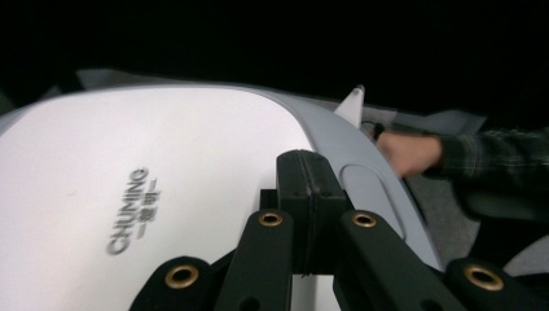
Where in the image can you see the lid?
(131, 170)

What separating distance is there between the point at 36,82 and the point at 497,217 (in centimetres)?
175.0

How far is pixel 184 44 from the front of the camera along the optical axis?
1296 mm

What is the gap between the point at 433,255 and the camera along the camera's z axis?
0.11 meters

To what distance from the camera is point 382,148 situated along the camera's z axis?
1.272ft

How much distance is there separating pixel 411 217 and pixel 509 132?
39.8 centimetres

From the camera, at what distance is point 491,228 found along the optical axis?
397mm

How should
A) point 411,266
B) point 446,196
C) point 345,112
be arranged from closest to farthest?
point 411,266, point 345,112, point 446,196

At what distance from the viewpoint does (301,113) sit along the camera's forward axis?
16.5 cm

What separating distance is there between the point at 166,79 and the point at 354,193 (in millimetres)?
1565

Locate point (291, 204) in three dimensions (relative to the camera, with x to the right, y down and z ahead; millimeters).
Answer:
(5, 14, 81)

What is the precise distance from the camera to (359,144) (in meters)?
0.15

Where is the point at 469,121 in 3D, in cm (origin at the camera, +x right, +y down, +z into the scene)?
(92.5, -16.4, 132.5)

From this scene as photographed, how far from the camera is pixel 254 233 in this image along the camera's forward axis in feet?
0.22

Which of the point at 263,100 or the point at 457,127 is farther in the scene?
the point at 457,127

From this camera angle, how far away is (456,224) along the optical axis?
1.14 m

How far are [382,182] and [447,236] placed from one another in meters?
1.20

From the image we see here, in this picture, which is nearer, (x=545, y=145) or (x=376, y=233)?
(x=376, y=233)
